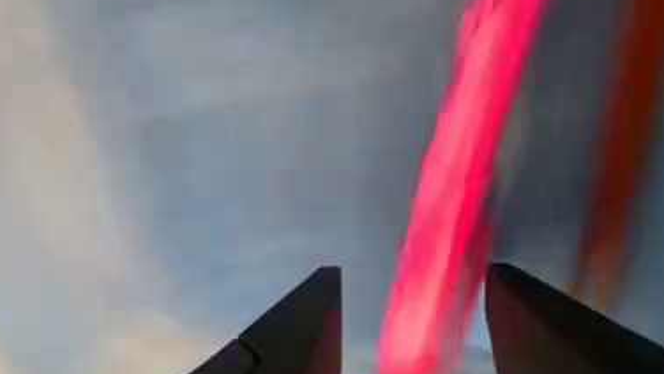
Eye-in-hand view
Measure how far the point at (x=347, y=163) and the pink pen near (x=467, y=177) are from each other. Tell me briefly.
Somewhere around 1.0 inches.

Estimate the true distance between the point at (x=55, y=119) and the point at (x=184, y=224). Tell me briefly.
That's roughly 1.6 inches.

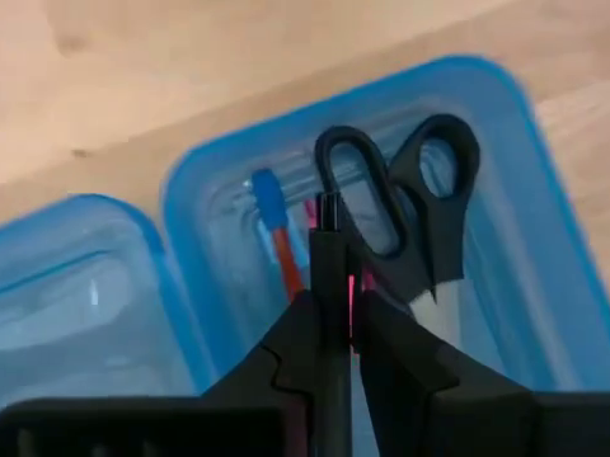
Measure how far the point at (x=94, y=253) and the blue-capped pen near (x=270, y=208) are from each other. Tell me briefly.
Somewhere around 3.2 inches.

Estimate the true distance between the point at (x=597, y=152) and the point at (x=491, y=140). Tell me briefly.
That's roughly 2.0 inches.

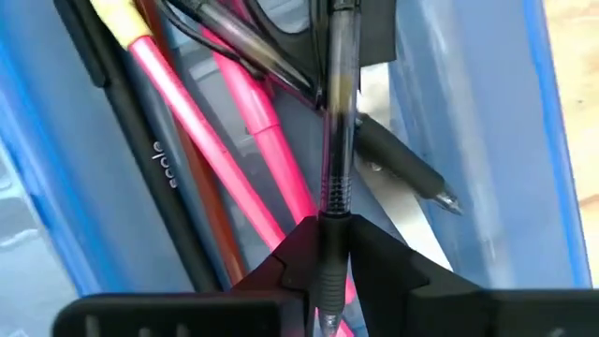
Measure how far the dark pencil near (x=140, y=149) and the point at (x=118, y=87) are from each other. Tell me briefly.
Somewhere around 0.9 inches.

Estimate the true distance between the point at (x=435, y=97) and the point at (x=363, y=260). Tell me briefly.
That's roughly 2.5 inches.

